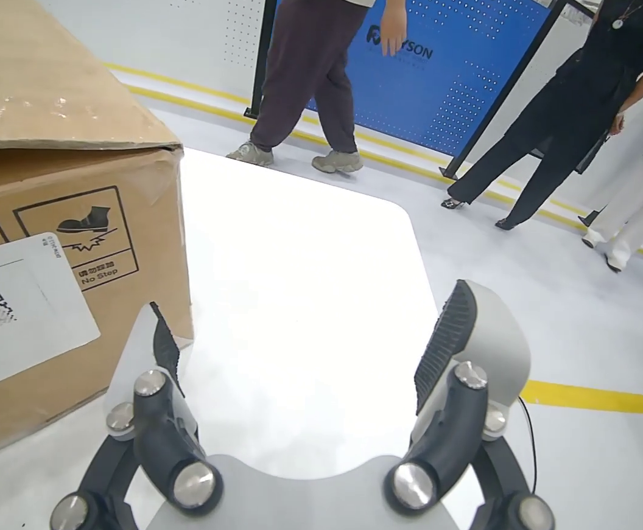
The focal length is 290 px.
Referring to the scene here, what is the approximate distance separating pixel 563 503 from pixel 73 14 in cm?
317.8

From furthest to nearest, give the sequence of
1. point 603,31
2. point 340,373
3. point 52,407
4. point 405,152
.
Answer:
point 405,152 > point 603,31 > point 340,373 > point 52,407

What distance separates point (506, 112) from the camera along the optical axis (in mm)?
1928

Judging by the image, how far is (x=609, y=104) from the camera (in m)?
1.148

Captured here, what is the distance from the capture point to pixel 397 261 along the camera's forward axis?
367 millimetres

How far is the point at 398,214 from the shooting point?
44.9 cm

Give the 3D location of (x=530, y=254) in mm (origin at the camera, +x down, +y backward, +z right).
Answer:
(-57, -1740, 1269)

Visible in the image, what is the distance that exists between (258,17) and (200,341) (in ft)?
6.685

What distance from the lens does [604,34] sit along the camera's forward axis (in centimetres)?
103.0

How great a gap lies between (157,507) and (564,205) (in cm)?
316.2

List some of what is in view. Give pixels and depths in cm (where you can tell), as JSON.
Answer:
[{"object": "white coded sticker", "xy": [9, 316], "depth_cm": 11.9}, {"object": "box", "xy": [27, 194]}]

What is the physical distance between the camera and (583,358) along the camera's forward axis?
4.109ft

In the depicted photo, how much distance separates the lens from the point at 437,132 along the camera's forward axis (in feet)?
6.679

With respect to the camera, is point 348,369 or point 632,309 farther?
point 632,309

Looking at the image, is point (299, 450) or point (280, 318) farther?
point (280, 318)

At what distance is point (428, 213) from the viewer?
66.79 inches

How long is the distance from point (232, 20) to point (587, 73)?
1797 mm

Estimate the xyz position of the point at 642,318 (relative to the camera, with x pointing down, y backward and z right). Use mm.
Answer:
(321, -1618, 1913)
